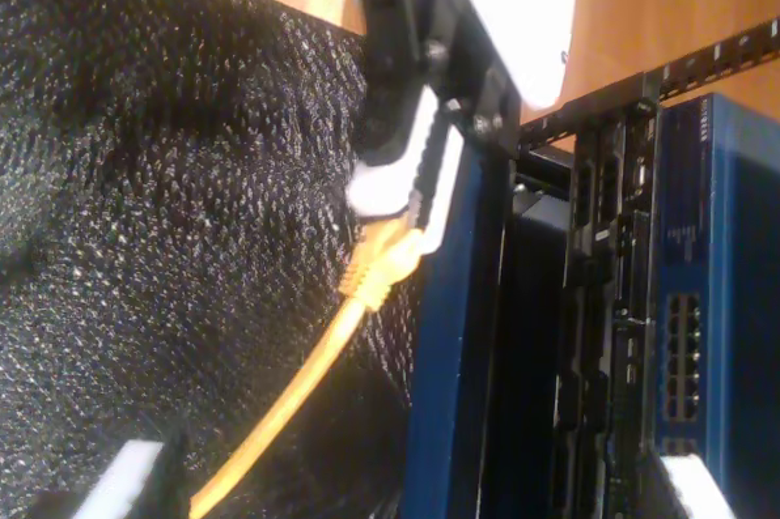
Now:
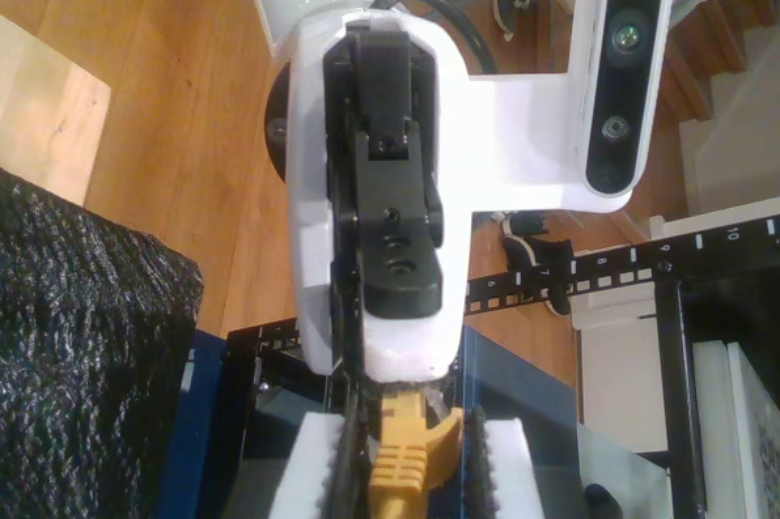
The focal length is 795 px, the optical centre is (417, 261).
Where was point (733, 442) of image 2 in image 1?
out of view
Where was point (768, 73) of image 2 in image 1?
out of view
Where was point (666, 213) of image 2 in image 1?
out of view
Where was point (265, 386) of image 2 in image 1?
[519, 188]
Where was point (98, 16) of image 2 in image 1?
out of view
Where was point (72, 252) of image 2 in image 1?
[323, 64]
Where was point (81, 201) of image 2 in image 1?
[338, 26]
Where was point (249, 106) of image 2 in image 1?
out of view
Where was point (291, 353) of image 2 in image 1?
[545, 155]
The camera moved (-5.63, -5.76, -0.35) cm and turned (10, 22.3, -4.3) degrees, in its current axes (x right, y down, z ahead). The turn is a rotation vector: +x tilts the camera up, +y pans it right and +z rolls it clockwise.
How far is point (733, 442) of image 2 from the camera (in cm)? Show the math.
In image 1: out of view, so can't triangulate
Estimated depth: about 54.7 cm
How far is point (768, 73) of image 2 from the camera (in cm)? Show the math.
In image 1: out of view, so can't triangulate
Estimated depth: about 409.0 cm
